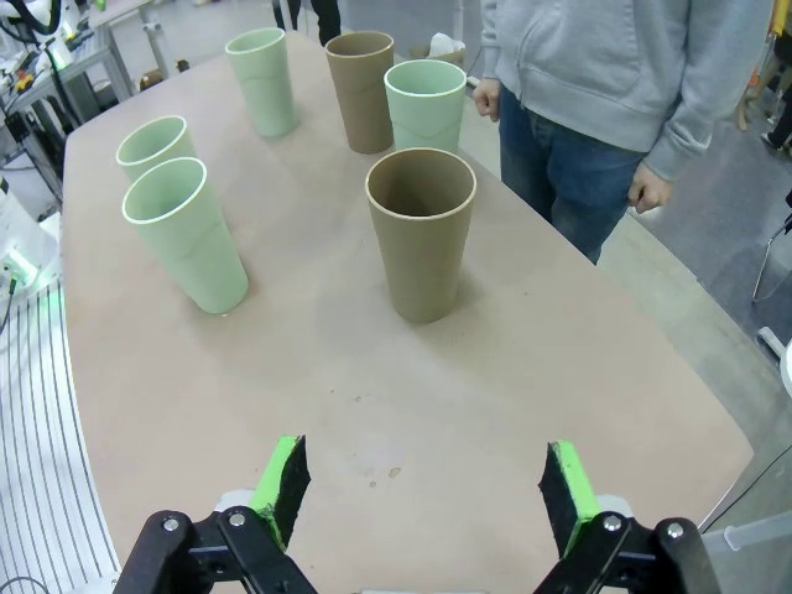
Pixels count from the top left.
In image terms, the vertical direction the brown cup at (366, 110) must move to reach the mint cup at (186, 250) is down.
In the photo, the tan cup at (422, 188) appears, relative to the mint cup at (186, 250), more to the right.
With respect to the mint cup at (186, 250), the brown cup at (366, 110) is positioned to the right in the frame.
